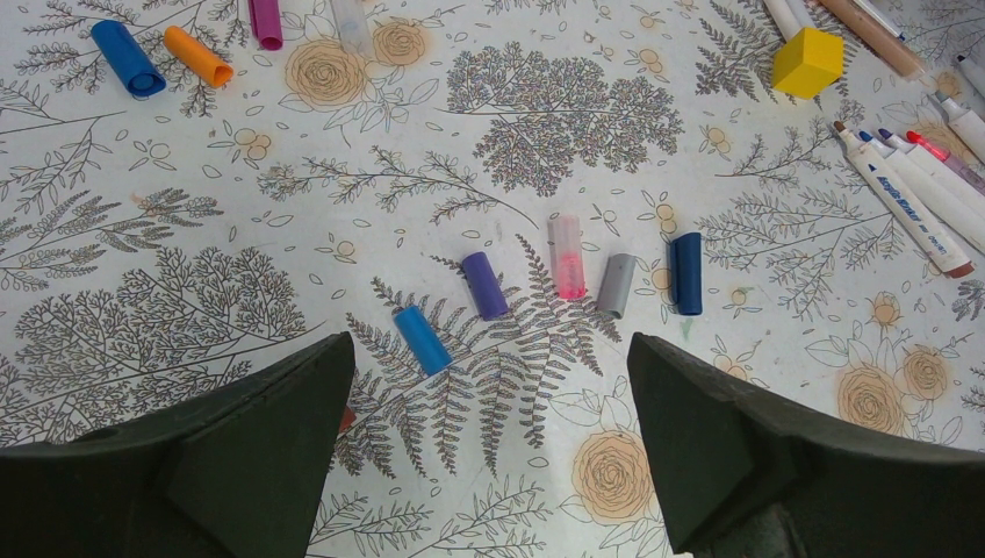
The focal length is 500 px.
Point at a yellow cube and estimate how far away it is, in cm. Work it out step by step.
Pixel: (809, 61)
Edges: (777, 53), (841, 74)
Apparent size = sqrt((841 - 777)^2 + (74 - 53)^2) = 67 px
True size ≈ 3.7 cm
Distance from the camera = focal length * true size / apparent size = 500 * 3.7 / 67 = 27.6 cm
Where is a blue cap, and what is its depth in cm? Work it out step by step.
Pixel: (432, 355)
Edges: (402, 310), (440, 368)
Apparent size = sqrt((440 - 402)^2 + (368 - 310)^2) = 69 px
True size ≈ 3.0 cm
Distance from the camera = focal length * true size / apparent size = 500 * 3.0 / 69 = 21.7 cm
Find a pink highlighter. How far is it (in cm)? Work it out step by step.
Pixel: (569, 272)
Edges: (563, 215), (571, 299)
Apparent size = sqrt((571 - 563)^2 + (299 - 215)^2) = 84 px
True size ≈ 4.1 cm
Distance from the camera = focal length * true size / apparent size = 500 * 4.1 / 84 = 24.4 cm
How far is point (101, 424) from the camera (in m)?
0.195
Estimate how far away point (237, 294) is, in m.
0.216
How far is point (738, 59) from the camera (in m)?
0.299
